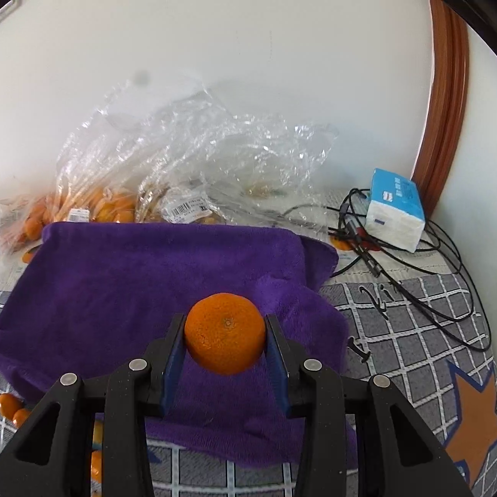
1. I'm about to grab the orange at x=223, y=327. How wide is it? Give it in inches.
1.4 in
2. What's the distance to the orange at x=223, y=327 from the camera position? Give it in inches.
3.9 in
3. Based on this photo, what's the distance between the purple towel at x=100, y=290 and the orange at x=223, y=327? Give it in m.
0.199 m
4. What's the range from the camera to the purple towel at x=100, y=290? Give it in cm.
24.0 cm
